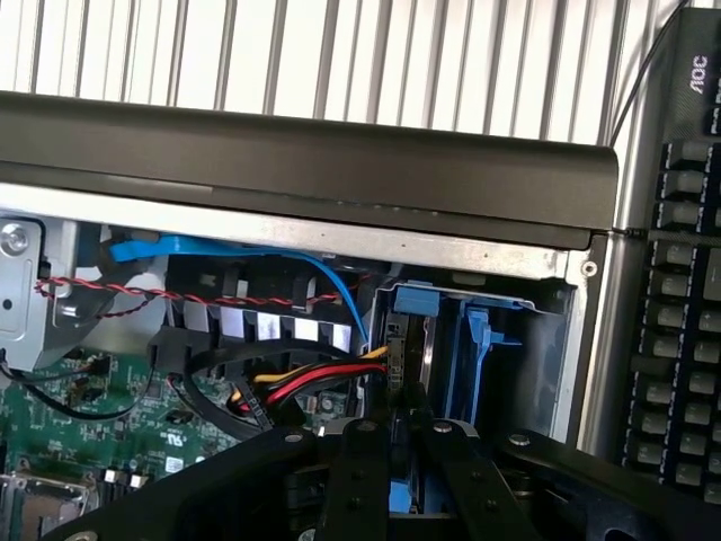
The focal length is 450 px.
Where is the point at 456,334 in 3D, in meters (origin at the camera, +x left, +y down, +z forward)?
(-0.044, 0.027, 0.202)

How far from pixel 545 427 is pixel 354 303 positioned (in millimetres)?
98

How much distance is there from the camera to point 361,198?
152 millimetres

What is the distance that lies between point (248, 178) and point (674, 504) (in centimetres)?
14.5

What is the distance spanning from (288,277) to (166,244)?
6.7 centimetres

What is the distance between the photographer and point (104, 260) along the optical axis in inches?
7.77

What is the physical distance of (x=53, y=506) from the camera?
0.340 meters

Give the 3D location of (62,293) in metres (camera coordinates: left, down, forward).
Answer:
(0.121, 0.007, 0.178)

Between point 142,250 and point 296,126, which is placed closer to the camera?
point 296,126

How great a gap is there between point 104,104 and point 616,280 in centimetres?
31.7

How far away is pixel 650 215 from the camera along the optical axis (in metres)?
0.289

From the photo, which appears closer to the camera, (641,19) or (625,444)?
(625,444)

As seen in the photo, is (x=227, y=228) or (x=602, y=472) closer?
(x=602, y=472)

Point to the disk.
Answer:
(406,495)

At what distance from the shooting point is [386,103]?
1.077ft

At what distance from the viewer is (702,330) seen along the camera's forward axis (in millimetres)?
269

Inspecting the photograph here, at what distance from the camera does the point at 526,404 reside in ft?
0.645

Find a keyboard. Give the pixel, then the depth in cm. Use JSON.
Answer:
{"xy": [676, 282], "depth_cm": 26.7}

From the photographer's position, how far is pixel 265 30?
339 mm
